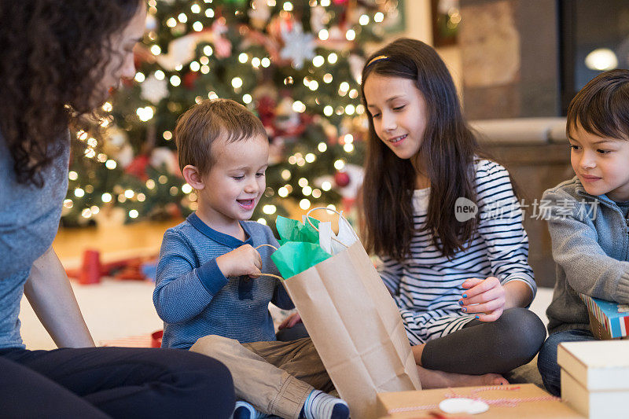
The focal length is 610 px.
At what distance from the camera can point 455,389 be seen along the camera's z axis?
0.98 m

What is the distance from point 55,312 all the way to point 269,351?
43 cm

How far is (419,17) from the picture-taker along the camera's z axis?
4.28m

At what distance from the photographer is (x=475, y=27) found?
2.96 meters

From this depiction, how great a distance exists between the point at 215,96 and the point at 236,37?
306mm

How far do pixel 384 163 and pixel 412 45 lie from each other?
11.6 inches

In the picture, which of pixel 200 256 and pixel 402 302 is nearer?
pixel 200 256

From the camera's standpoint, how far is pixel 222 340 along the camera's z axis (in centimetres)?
116

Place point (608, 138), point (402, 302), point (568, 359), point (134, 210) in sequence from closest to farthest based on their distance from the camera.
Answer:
1. point (568, 359)
2. point (608, 138)
3. point (402, 302)
4. point (134, 210)

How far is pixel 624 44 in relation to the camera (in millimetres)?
2627

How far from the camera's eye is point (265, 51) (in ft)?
8.64

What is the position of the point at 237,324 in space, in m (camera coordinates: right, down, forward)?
(-0.16, 0.24, 1.27)

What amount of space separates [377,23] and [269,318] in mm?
1974

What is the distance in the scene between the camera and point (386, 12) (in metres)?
3.09

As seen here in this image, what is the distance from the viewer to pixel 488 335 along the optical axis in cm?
116

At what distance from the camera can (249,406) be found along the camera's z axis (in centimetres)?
112

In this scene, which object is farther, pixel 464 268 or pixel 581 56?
pixel 581 56

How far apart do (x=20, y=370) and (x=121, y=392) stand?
0.47 ft

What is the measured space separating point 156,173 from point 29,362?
1.75 meters

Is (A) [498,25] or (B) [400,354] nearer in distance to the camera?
(B) [400,354]

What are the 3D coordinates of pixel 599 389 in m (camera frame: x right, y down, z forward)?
(0.39, 0.25, 0.84)

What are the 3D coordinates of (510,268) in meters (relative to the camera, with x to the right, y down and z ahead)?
(0.42, 0.13, 1.31)

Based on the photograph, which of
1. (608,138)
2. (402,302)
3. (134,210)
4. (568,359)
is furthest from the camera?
(134,210)
